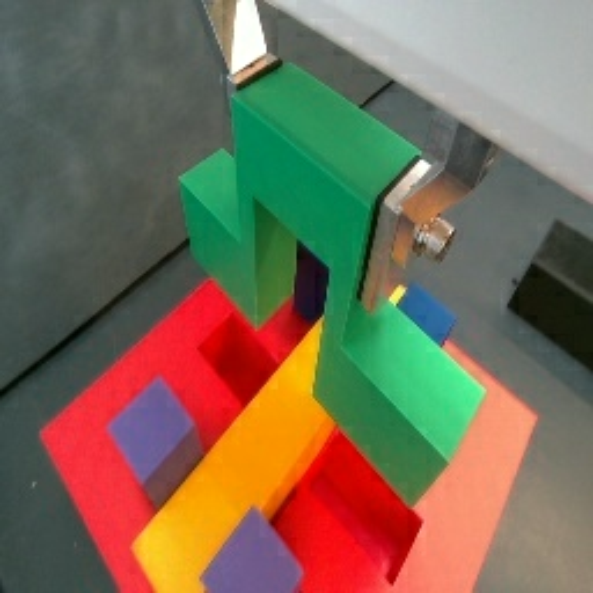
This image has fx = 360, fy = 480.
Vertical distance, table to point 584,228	0.000 metres.
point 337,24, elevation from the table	0.241 metres.
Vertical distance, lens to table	0.272 metres.
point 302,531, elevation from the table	0.053 metres.
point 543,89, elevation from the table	0.245 metres.
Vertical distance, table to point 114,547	0.054 metres.
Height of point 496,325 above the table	0.000 metres.
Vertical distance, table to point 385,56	0.240 metres.
